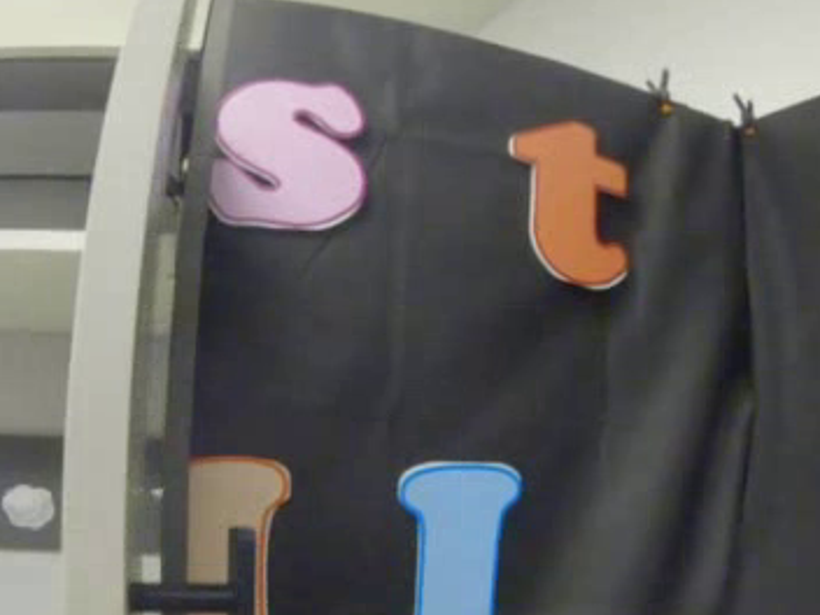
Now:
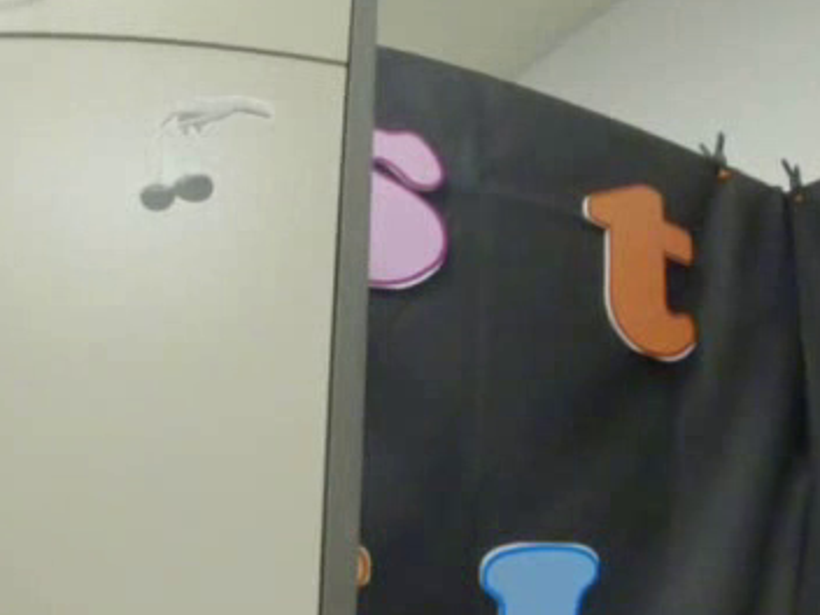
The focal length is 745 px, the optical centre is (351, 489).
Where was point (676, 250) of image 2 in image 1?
[609, 183]
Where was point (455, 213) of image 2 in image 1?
[376, 156]
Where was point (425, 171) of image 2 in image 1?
[346, 119]
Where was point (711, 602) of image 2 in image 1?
[642, 524]
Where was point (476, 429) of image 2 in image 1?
[397, 359]
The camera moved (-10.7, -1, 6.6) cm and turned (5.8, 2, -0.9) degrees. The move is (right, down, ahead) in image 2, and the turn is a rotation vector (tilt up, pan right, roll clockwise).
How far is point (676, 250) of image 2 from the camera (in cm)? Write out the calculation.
Same point in image 1: (609, 183)
Lens distortion: too large to triangulate
Depth by eye ≈ 87.3 cm
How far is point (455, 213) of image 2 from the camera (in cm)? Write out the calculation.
Same point in image 1: (376, 156)
Lens distortion: too large to triangulate
Depth by eye ≈ 78.4 cm
